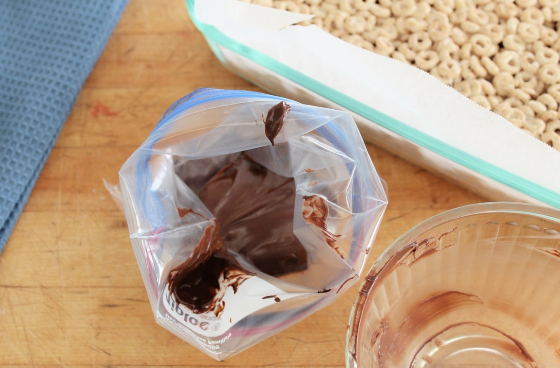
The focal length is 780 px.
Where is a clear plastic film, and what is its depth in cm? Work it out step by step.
Pixel: (191, 221)
Edges: (142, 267), (366, 151)
Apparent size = √((366 - 142)² + (267 - 151)²) = 252 px
Actual size ≈ 11.6 cm
Depth = focal length · actual size / apparent size = 780 · 11.6 / 252 = 35.9 cm
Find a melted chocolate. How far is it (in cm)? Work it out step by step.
Pixel: (256, 215)
Edges: (226, 166), (291, 271)
Apparent size = √((291 - 226)² + (271 - 166)²) = 123 px
Actual size ≈ 6.2 cm
Depth = focal length · actual size / apparent size = 780 · 6.2 / 123 = 39.3 cm
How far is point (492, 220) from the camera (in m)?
0.338
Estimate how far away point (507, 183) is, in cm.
37.2
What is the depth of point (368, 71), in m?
0.394
